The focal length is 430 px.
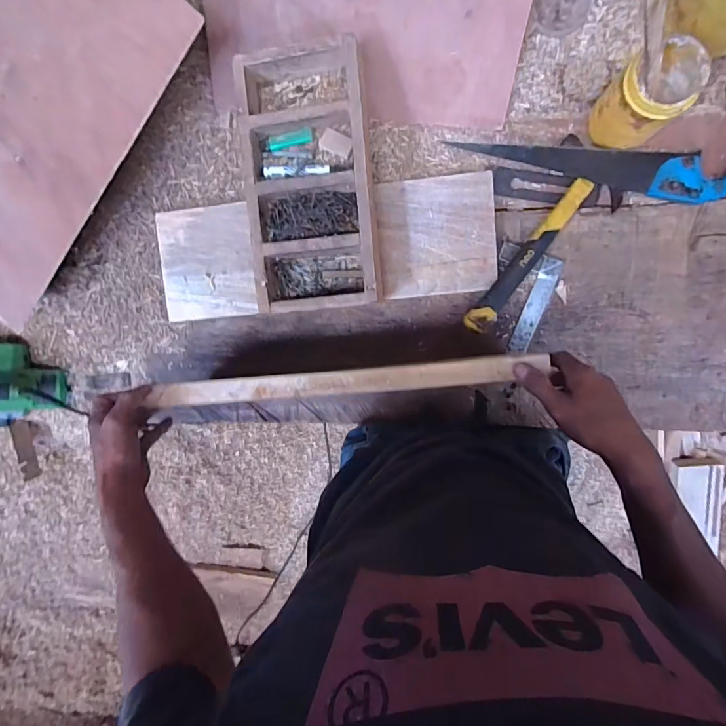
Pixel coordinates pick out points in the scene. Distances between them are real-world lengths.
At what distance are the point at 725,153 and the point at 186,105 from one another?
850mm

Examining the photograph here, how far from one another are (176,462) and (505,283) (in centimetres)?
102.1

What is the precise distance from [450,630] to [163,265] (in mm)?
714

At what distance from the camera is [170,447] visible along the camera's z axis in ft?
3.934

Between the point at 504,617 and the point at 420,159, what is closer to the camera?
the point at 504,617

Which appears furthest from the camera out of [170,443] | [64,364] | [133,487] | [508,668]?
[170,443]

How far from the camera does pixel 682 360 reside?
0.694 metres

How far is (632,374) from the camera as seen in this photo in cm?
70.1

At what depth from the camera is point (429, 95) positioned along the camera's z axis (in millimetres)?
681

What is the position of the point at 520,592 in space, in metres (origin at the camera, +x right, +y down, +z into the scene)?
(0.096, 0.140, 0.262)

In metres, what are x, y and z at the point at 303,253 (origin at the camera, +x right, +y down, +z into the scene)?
(-0.087, -0.160, 0.630)

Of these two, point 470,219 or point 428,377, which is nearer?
point 428,377

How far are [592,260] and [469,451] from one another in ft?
1.380

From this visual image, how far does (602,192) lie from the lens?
685 millimetres

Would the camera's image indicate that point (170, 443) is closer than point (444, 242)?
No

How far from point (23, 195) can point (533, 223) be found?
0.786m

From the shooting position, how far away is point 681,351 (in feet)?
2.265

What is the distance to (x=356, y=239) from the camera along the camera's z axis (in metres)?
0.622

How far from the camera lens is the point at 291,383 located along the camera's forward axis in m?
0.568

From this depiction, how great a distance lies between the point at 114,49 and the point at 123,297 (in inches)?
14.45

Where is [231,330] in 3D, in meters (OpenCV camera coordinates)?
(-0.236, -0.058, 0.776)

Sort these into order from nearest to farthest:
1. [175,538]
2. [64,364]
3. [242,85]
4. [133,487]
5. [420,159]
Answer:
[133,487] → [242,85] → [420,159] → [64,364] → [175,538]

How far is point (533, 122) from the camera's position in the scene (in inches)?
26.99
